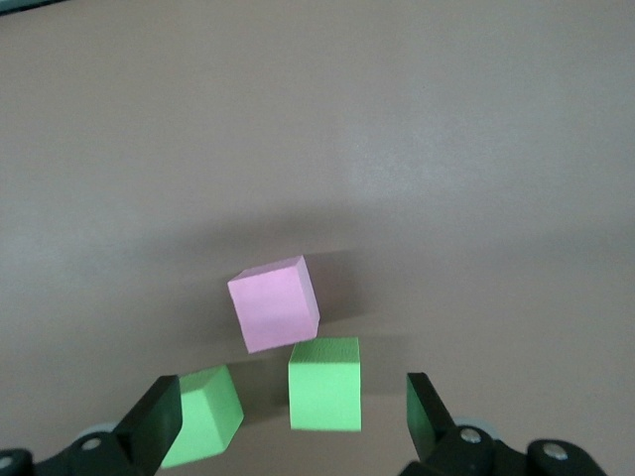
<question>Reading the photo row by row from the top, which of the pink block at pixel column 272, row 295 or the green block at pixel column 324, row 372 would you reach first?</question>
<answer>the pink block</answer>
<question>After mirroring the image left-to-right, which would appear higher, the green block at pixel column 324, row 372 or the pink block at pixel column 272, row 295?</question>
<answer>the pink block</answer>
